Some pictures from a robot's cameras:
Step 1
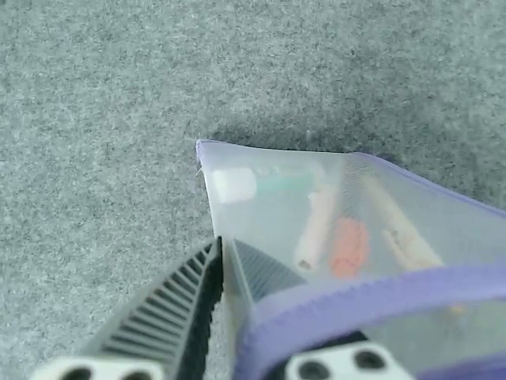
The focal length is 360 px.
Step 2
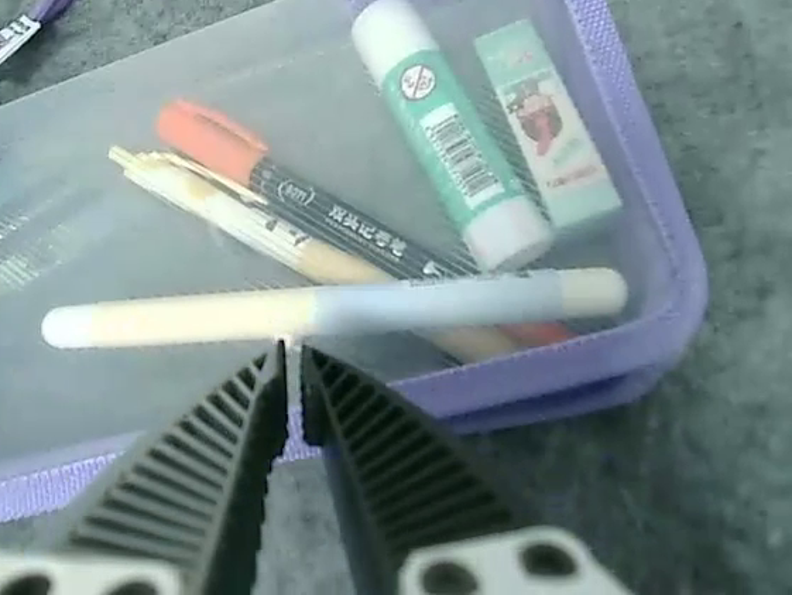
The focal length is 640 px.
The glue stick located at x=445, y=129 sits 16.7 cm from the camera.
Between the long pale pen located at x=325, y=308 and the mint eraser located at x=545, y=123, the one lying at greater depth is the mint eraser.
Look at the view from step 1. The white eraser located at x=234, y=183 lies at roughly 25.4 cm from the camera.
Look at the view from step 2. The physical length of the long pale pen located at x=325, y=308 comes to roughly 14.9 cm.
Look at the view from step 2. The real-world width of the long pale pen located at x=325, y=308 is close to 1.1 cm.
